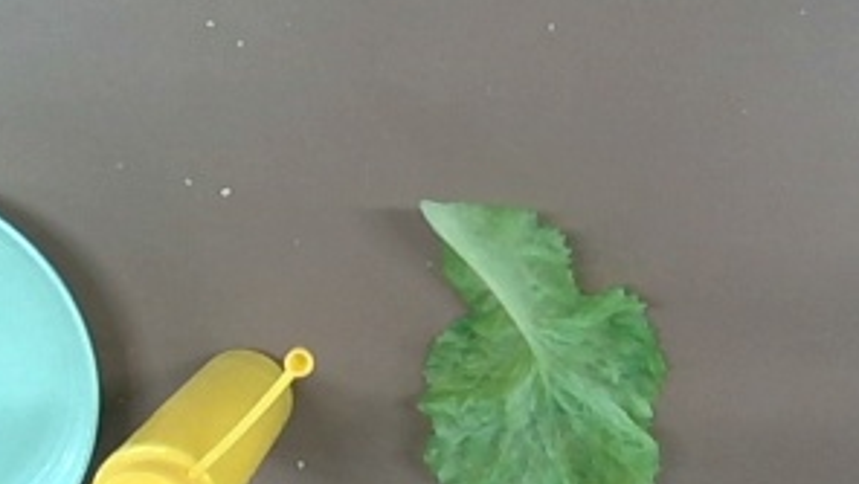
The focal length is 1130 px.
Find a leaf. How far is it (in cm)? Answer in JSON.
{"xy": [544, 384], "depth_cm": 52.2}
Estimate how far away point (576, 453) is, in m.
0.535
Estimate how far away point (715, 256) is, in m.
0.527
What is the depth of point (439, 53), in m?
0.511
